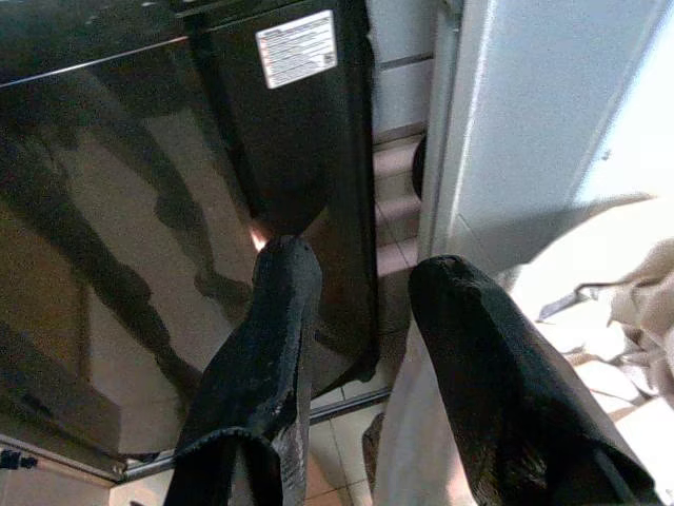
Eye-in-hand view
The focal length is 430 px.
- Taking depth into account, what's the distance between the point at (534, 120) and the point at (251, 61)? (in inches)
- The point at (251, 61) lies at a distance from the point at (534, 120) of about 8.2 in.
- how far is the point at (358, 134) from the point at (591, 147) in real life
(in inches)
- The point at (591, 147) and the point at (358, 134) are 9.2 in apart.
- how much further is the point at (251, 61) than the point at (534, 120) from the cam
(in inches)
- Seen from the camera, the point at (251, 61) lies further off than the point at (534, 120) by about 2.5 in.
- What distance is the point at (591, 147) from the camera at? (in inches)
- From where the picture was taken, the point at (591, 147) is about 8.8 in away.
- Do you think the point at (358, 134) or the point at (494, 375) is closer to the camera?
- Comparing the point at (358, 134) with the point at (494, 375), the nearer to the camera is the point at (494, 375).
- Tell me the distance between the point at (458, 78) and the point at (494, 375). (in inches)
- A string stretched from the point at (458, 78) to the point at (494, 375) would measure 11.8 in.
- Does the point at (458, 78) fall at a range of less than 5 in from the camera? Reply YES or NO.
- NO
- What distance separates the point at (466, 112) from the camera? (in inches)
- The point at (466, 112) sits 13.1 in from the camera.
